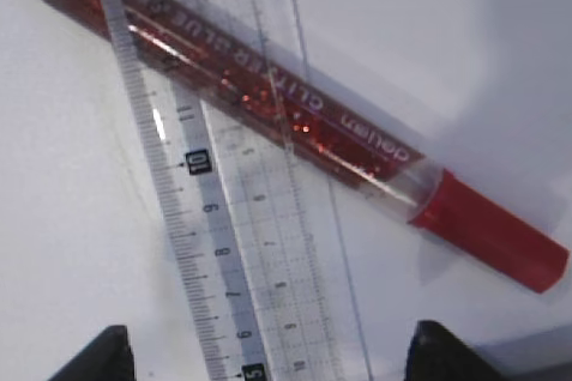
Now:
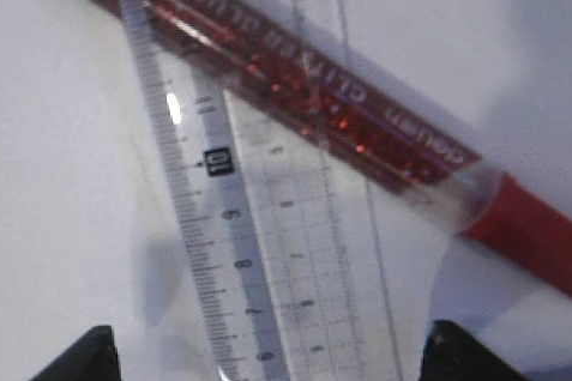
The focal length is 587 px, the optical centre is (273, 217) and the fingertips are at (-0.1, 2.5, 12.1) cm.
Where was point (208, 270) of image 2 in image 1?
[191, 258]
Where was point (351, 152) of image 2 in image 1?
[313, 153]
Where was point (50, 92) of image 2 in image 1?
[43, 105]
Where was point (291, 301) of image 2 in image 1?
[266, 284]
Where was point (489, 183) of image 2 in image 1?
[431, 177]
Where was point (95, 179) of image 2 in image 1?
[85, 181]
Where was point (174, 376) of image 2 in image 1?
[160, 360]
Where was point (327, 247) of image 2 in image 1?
[296, 235]
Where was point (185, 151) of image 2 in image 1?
[168, 153]
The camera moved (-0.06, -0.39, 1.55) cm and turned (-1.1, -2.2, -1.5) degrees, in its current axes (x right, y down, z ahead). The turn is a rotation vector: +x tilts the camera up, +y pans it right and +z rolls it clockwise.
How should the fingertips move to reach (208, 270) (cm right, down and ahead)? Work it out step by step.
Match in image 1: (191, 258)
Lens distortion: small
Corrected for the turn = (191, 258) rotated by (1.1, 2.2, 1.5) degrees = (213, 245)
Disparity in y = 245 − 270 = -25 px
Pixels from centre = 245 − 217 = 28 px
Depth = (focal length × move down − pixels from centre × move ahead) ÷ disparity = (587 × (-0.39) − 28 × 1.55) ÷ (-25) = (-228.93 − 43.4) ÷ (-25) = -272.33 ÷ (-25) = 10.9 cm
Right of the camera = (x − centre x) × depth ÷ focal length = (208 − 273) × 10.9 ÷ 587 = -1.2 cm
Down from the camera = (y − centre y) × depth ÷ focal length = (270 − 217) × 10.9 ÷ 587 = 1.0 cm
From the fingertips = (right, down, depth) − fingertips = (-1.2, 1.0, 10.9) − (-0.1, 2.5, 12.1) = (-1.1, -1.5, -1.2) cm
Between the fingers? no
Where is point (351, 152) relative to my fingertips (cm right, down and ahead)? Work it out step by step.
Match in image 1: (313, 153)
Lens distortion: small
Corrected for the turn = (313, 153) rotated by (1.1, 2.2, 1.5) degrees = (338, 143)
Disparity in x = 338 − 351 = -13 px
Pixels from centre = 338 − 273 = 65 px
Depth = (focal length × move right − pixels from centre × move ahead) ÷ disparity = (587 × (-0.06) − 65 × 1.55) ÷ (-13) = (-35.22 − 100.75) ÷ (-13) = -135.97 ÷ (-13) = 10.5 cm
Right of the camera = (x − centre x) × depth ÷ focal length = (351 − 273) × 10.5 ÷ 587 = 1.4 cm
Down from the camera = (y − centre y) × depth ÷ focal length = (152 − 217) × 10.5 ÷ 587 = -1.2 cm
From the fingertips = (right, down, depth) − fingertips = (1.4, -1.2, 10.5) − (-0.1, 2.5, 12.1) = (1.5, -3.7, -1.6) cm
Between the fingers? no
